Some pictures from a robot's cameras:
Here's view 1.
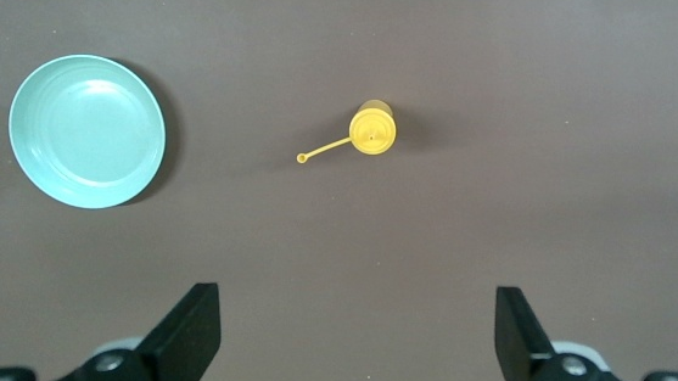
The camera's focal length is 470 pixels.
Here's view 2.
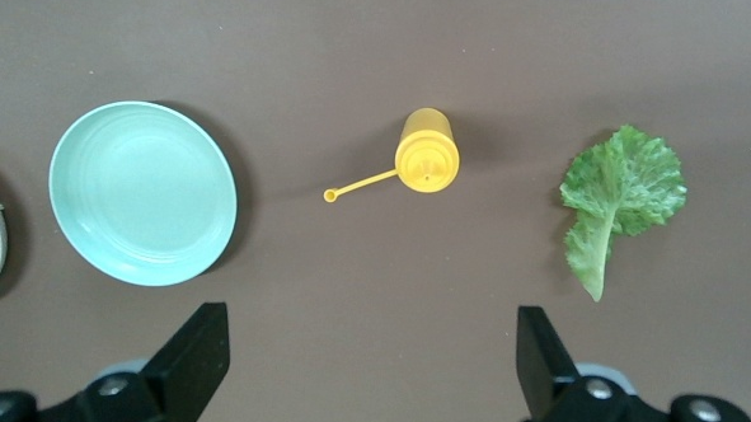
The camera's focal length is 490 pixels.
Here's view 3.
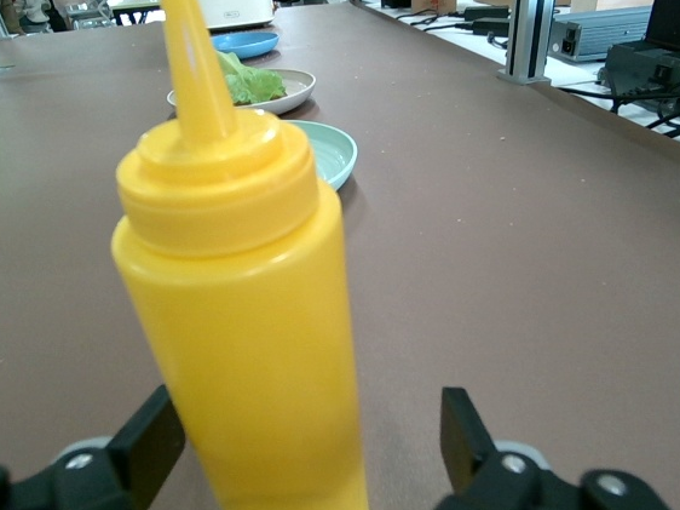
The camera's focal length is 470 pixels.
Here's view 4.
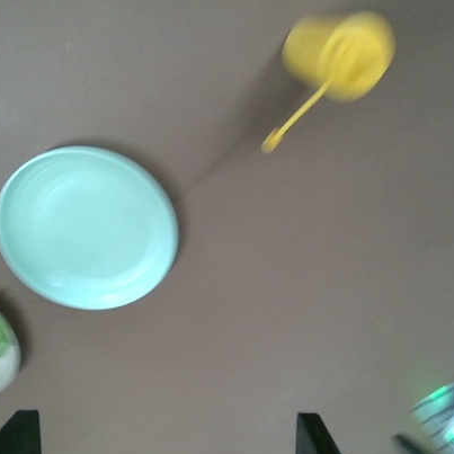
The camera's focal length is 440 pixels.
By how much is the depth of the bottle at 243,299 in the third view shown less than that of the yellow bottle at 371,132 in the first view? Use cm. 38.7 centimeters
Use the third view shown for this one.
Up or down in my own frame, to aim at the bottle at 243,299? up
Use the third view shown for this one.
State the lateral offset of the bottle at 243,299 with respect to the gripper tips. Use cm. left by 0.9 centimeters
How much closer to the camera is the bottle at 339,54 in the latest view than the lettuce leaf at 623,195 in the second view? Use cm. 18.9 centimeters
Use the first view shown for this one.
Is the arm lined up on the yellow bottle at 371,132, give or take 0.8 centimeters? no
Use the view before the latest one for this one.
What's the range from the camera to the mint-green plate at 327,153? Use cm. 44.3 centimeters
